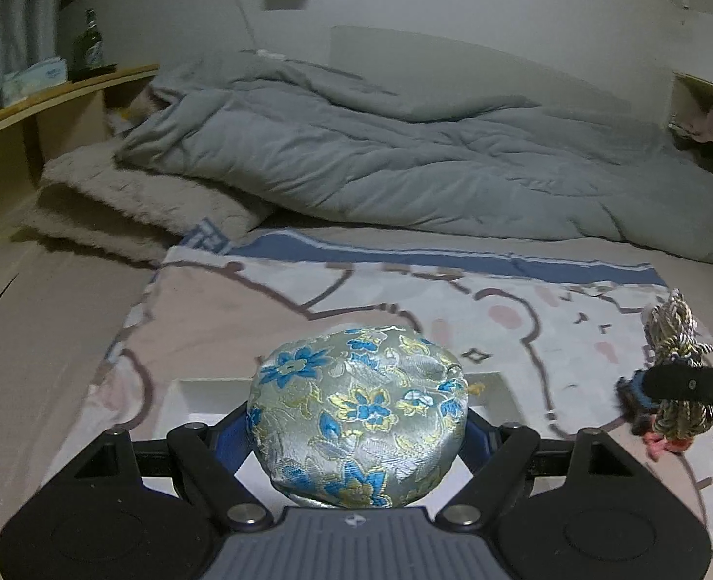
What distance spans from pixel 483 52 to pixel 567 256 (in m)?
0.737

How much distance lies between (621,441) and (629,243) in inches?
26.13

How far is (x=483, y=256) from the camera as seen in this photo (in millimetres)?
600

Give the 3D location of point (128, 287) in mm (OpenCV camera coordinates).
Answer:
(-345, -12, 477)

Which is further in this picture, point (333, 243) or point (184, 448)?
point (333, 243)

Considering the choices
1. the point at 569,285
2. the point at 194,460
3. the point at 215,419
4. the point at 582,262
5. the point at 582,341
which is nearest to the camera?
the point at 194,460

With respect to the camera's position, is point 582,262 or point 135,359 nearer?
point 135,359

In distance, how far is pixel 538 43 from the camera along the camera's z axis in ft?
2.977

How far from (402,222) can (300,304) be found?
29.3cm

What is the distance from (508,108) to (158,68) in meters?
1.085

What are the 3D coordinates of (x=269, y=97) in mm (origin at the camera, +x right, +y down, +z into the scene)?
(-185, -417, 692)

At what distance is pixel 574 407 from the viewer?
348mm

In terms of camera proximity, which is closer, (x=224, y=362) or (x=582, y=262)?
(x=224, y=362)

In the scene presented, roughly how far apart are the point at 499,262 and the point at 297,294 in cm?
34.2

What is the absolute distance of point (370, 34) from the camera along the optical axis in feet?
2.974

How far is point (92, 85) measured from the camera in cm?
59.0

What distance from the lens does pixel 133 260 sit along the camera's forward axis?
0.520 meters

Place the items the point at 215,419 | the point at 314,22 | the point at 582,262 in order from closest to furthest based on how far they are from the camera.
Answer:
the point at 215,419
the point at 582,262
the point at 314,22

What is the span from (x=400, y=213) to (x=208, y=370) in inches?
17.31

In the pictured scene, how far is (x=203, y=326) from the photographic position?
405mm

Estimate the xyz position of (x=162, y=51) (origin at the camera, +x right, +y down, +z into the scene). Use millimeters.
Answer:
(-608, -778, 857)

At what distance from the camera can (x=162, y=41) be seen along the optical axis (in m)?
0.836

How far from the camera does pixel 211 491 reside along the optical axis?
64 millimetres
